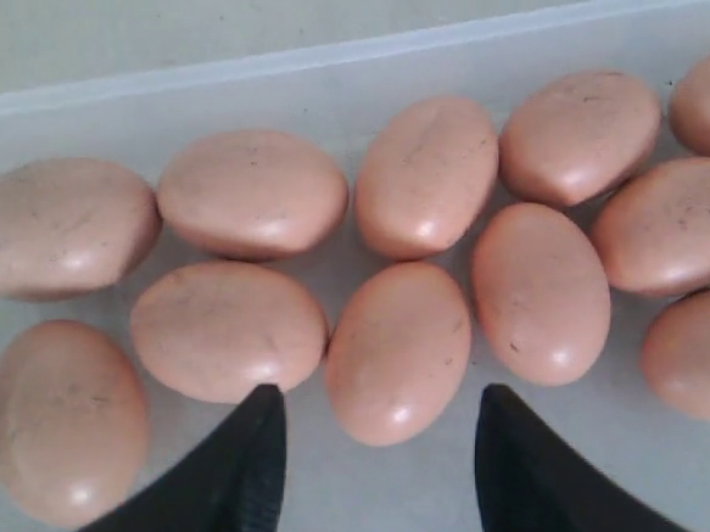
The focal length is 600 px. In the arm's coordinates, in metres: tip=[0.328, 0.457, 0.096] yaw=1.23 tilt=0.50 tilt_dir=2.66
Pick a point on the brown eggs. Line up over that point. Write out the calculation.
Brown eggs: at (398, 353)
Going straight down, the gripper lands at: (370, 407)
Error right in the picture ~ 0.008 m
Error up in the picture ~ 0.014 m
Picture right, in the arm's axes = (cos(yaw), sin(yaw)) = (cos(1.23), sin(1.23)) = (0.334, 0.942)
Picture up, in the arm's axes = (-sin(yaw), cos(yaw)) = (-0.942, 0.334)
Move = error right * picture right + error up * picture up = 0.008 * (0.334, 0.942) + 0.014 * (-0.942, 0.334) = (-0.011, 0.012) m
Goal = tip + move = (0.328, 0.457) + (-0.011, 0.012) = (0.317, 0.469) m
Distance to move = sqrt((-0.011)**2 + 0.012**2) = 0.016 m
Lined up to begin with (within 0.02 m)? 0.016 < 0.02, so yes
